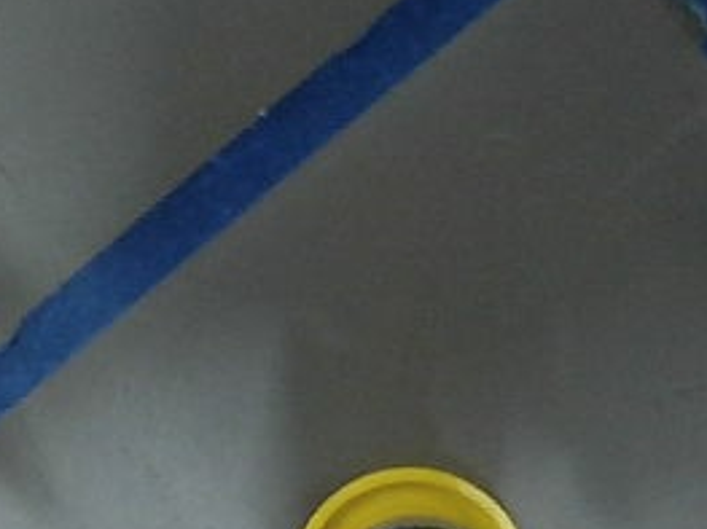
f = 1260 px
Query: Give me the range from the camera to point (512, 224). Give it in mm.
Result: 197
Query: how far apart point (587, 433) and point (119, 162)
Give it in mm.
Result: 85
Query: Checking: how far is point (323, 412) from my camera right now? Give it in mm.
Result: 201
